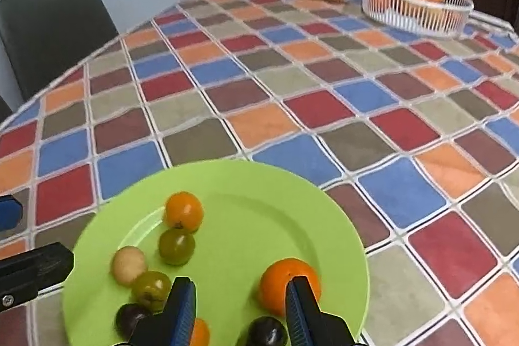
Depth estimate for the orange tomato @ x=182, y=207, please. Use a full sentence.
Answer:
The orange tomato @ x=182, y=207 appears at a camera distance of 0.265 m.
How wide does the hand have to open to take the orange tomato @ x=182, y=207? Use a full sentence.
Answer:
The breadth of the orange tomato @ x=182, y=207 is about 0.031 m.
